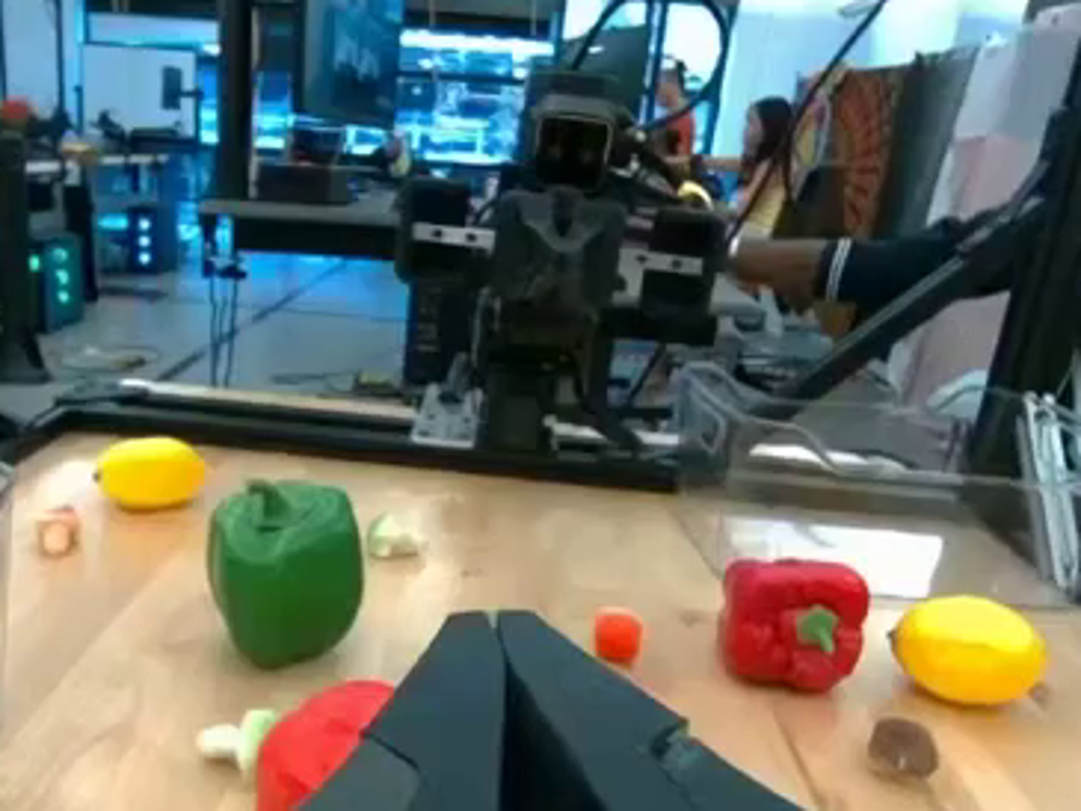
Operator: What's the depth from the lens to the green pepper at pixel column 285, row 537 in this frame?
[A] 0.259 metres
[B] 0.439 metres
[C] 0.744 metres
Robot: [B]
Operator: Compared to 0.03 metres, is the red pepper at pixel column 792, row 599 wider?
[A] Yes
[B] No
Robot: [A]
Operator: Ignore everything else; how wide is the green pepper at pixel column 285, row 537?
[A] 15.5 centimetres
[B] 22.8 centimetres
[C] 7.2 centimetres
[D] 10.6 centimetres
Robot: [C]
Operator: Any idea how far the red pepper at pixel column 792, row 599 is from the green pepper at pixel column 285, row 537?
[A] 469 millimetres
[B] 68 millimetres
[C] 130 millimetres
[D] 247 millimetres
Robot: [D]
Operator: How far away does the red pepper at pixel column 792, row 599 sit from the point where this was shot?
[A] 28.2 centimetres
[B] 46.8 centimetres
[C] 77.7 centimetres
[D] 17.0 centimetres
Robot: [B]
